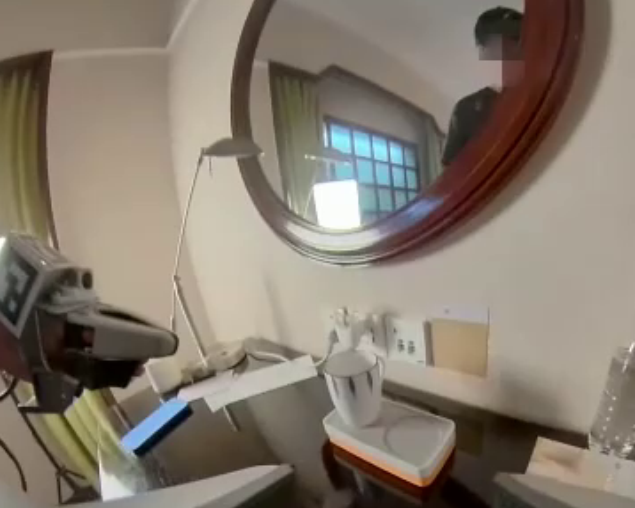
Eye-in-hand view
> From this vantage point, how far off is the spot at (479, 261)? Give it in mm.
332 mm
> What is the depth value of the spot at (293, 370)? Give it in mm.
628 mm
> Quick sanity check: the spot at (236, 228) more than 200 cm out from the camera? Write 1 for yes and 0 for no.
0
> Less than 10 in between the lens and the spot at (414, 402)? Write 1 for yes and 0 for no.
0
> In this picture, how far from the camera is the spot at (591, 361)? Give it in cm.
20.5 cm
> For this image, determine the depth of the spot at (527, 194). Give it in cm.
27.4 cm
